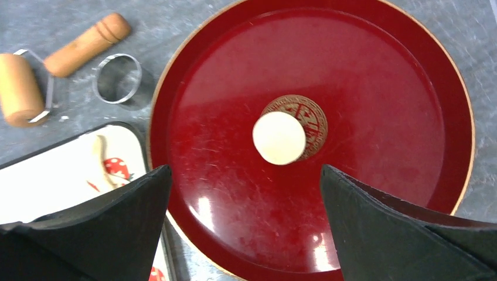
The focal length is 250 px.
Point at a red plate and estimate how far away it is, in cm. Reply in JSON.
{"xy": [337, 61], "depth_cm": 26.7}
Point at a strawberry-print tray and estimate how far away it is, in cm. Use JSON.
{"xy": [50, 182], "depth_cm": 31.1}
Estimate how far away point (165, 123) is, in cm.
28.8
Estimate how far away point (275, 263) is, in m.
0.243
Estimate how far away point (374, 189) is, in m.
0.103
